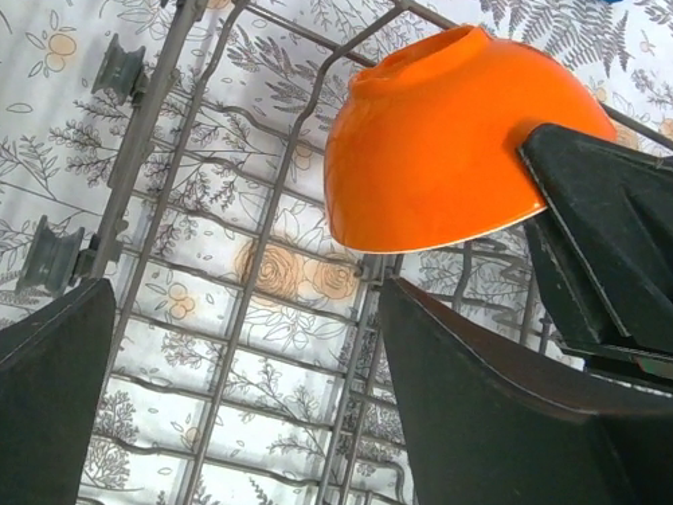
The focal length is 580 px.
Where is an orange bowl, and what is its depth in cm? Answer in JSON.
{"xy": [431, 186], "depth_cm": 19.2}
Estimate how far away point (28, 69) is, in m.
0.282
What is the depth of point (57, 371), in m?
0.106
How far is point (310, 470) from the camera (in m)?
0.309
